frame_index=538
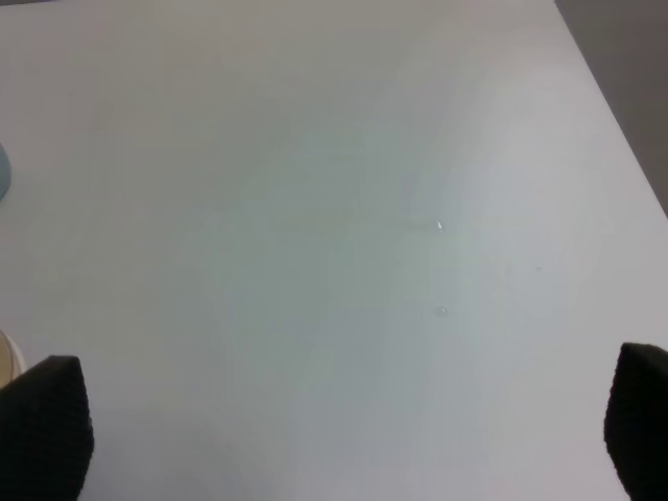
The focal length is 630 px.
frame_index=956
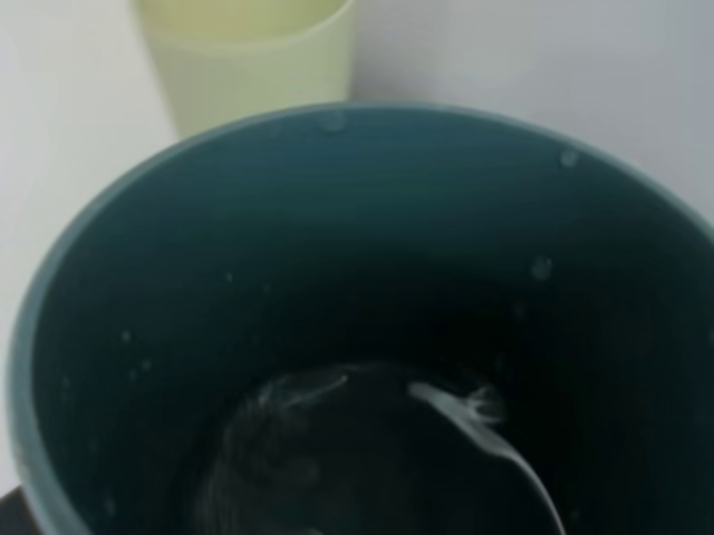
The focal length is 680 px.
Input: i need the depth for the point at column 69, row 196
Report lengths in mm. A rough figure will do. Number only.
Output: 305
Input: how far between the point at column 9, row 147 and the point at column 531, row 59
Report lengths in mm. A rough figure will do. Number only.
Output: 270
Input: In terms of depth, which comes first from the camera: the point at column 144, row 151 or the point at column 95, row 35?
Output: point at column 144, row 151
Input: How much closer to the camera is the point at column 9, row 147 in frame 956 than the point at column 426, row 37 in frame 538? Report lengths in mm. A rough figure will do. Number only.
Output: 244
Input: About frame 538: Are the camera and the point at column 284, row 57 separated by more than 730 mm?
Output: No.
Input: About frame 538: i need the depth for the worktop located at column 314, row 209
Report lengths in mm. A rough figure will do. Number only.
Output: 438
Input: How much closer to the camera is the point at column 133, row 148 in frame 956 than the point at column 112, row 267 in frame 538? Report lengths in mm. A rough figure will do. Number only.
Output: 68
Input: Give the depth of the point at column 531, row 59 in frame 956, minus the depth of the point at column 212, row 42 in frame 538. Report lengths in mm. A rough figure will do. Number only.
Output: -169
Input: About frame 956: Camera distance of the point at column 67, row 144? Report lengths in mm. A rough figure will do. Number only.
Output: 329
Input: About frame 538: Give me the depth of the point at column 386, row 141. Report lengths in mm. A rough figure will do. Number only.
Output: 484
